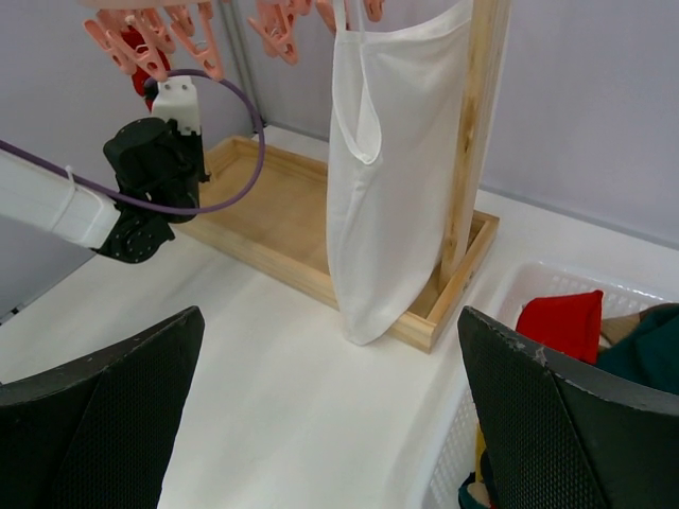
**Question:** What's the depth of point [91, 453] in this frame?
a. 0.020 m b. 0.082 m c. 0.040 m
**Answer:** b. 0.082 m

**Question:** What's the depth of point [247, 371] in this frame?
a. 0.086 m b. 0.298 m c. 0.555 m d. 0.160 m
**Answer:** c. 0.555 m

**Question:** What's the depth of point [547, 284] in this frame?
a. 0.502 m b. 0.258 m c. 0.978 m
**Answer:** a. 0.502 m

